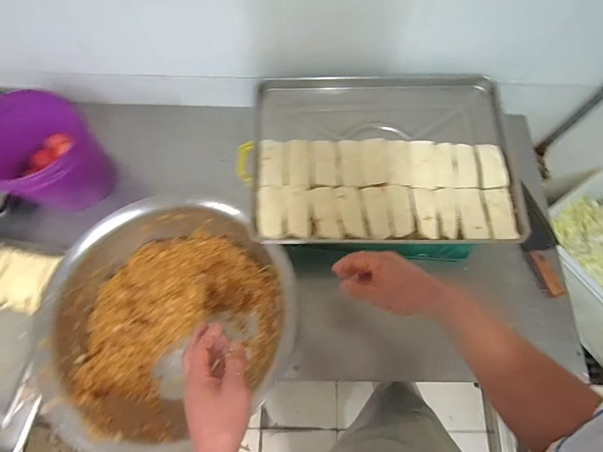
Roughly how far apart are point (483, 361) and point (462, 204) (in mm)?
386

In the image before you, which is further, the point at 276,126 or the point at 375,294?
the point at 276,126

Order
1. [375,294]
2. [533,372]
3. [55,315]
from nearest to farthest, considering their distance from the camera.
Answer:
1. [533,372]
2. [375,294]
3. [55,315]

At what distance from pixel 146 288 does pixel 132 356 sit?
130 mm

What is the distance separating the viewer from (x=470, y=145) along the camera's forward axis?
745mm

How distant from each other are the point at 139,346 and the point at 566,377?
695 millimetres

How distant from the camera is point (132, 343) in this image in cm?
68.4

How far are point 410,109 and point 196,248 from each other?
603mm

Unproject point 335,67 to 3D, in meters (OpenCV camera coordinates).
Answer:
(0.085, -0.392, 0.836)

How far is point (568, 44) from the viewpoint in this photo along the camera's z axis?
80.0cm

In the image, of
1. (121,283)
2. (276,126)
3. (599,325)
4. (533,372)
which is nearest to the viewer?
(533,372)

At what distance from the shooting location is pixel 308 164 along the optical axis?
73.7 cm

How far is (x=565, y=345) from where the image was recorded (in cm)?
71.4

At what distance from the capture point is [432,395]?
1387mm

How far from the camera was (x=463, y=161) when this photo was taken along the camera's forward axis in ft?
2.41

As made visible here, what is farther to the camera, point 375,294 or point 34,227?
point 34,227

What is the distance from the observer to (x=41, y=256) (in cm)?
76.9

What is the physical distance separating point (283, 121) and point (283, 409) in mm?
1103

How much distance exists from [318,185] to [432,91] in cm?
37.9

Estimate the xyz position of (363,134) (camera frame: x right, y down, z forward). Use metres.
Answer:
(0.151, -0.224, 0.819)

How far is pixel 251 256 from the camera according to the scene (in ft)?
2.56

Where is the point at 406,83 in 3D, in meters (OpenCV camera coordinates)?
(0.258, -0.346, 0.818)

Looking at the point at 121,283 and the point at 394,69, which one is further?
the point at 394,69
